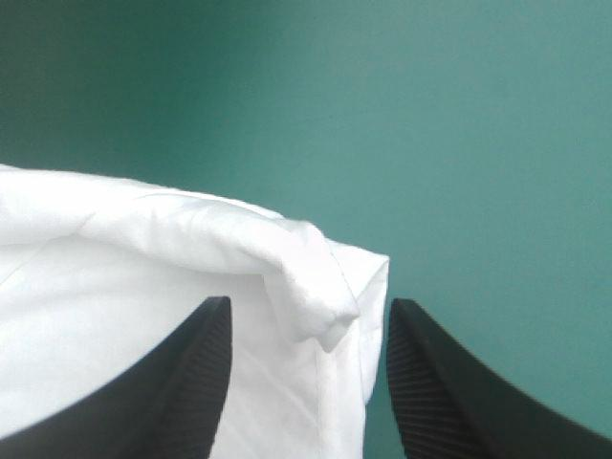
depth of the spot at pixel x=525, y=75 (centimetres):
21.3
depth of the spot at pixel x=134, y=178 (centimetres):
21.2
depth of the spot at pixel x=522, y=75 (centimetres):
21.3
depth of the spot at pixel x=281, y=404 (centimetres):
18.2
